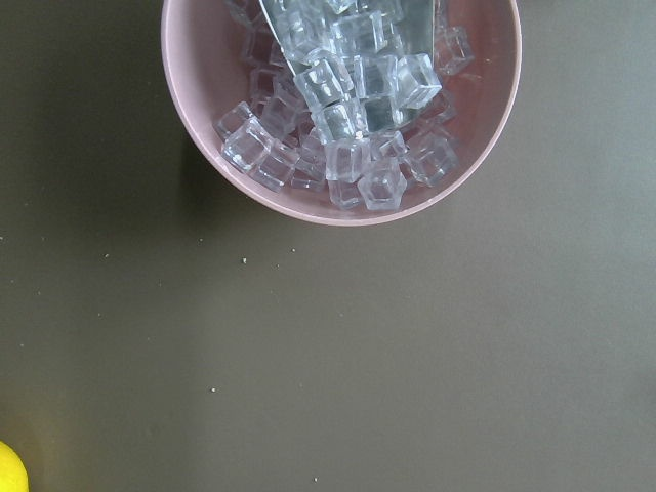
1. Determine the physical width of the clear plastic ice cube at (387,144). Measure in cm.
About 1.6 centimetres.
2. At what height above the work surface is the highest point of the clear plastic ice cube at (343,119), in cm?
Its top is 8.4 centimetres up.
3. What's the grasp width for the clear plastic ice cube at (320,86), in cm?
I'd say 2.1 centimetres.
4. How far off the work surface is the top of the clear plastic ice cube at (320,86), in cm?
Its top is 8.9 centimetres up.
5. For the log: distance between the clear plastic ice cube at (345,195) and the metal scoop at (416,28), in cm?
Roughly 10.5 centimetres in a straight line.
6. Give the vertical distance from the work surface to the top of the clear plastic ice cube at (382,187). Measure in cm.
Its top is 8.9 centimetres up.
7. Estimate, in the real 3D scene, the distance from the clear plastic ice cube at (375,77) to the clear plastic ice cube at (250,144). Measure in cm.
About 8.2 centimetres.
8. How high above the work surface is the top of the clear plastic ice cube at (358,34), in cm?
Its top is 9.8 centimetres up.
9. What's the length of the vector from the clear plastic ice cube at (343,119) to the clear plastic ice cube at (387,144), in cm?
Approximately 3.2 centimetres.
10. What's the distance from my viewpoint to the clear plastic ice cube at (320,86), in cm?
Its depth is about 27.0 centimetres.
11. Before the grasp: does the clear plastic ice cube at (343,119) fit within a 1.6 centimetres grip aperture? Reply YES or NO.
NO.
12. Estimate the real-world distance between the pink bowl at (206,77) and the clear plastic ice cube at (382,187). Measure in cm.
It's about 13.0 centimetres.
